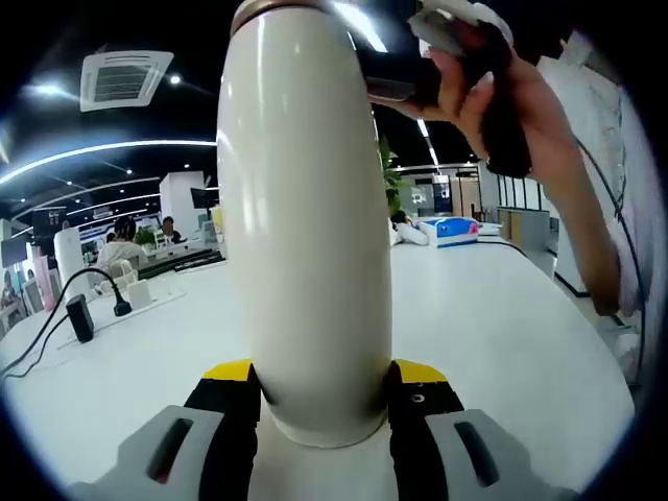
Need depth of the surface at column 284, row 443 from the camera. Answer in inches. 3.3 inches
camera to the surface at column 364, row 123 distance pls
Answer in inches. 2.6 inches
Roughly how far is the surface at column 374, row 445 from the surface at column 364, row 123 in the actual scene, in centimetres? 13.9 centimetres
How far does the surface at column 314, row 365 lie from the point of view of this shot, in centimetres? 7.0 centimetres
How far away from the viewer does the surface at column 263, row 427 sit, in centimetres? 9.4 centimetres
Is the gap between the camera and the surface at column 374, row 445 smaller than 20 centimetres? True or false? True
